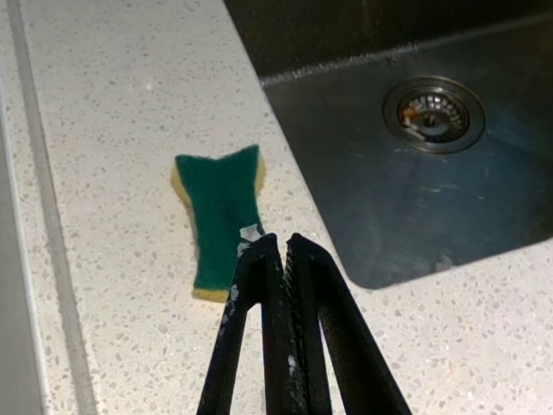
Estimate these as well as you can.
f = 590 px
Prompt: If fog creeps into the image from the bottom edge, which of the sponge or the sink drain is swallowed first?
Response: the sponge

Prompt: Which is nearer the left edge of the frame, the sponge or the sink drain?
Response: the sponge

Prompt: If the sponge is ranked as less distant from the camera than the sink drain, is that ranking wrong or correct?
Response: correct

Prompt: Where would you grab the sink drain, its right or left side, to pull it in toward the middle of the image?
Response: left

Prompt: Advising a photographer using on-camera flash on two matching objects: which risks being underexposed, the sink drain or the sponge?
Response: the sink drain

